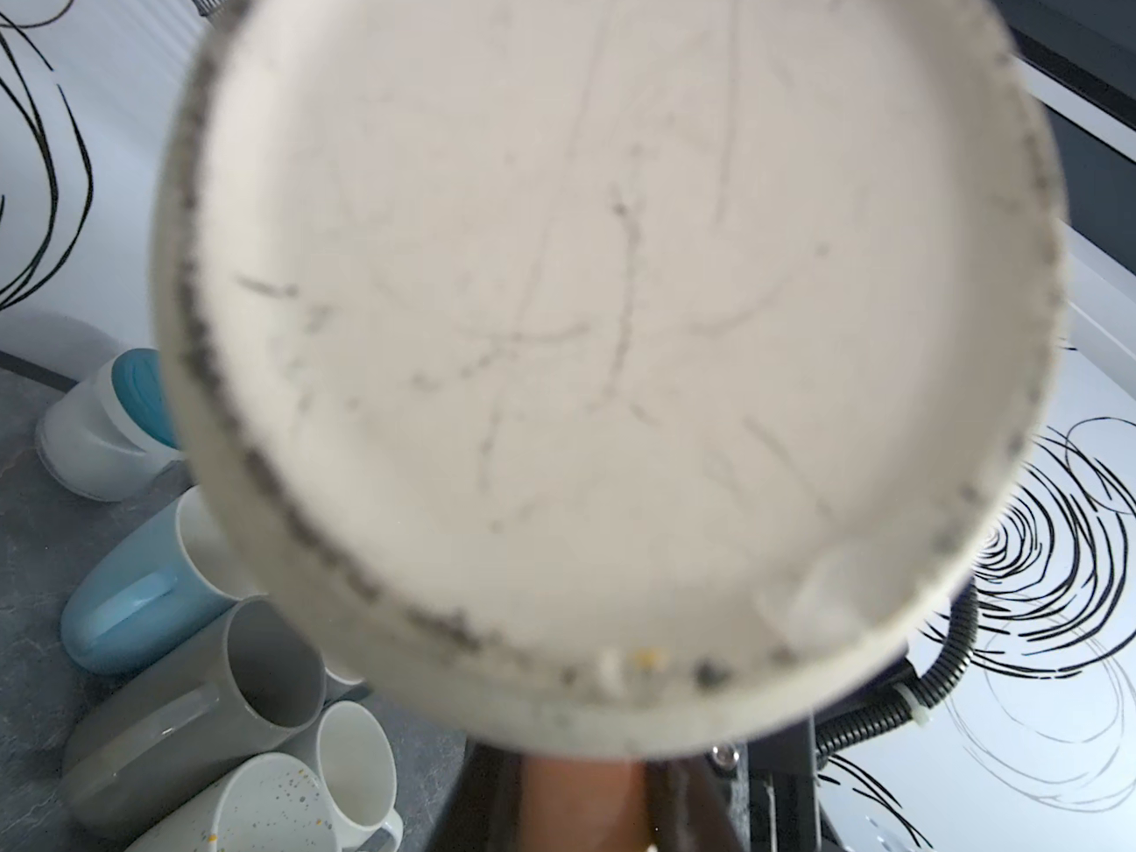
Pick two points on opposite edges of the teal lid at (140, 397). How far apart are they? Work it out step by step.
Actual size ≈ 6.5 cm
Opposite edges: (131, 350), (149, 435)
Apparent size = sqrt((149 - 131)^2 + (435 - 350)^2) = 87 px
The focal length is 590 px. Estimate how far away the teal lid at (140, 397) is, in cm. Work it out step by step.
Depth = focal length * actual size / apparent size = 590 * 6.5 / 87 = 44.1 cm
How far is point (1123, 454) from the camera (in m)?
0.739
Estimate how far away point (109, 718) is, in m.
0.330
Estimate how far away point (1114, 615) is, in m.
0.680
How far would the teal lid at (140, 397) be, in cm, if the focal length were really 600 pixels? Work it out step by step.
Depth = focal length * actual size / apparent size = 600 * 6.5 / 87 = 44.8 cm
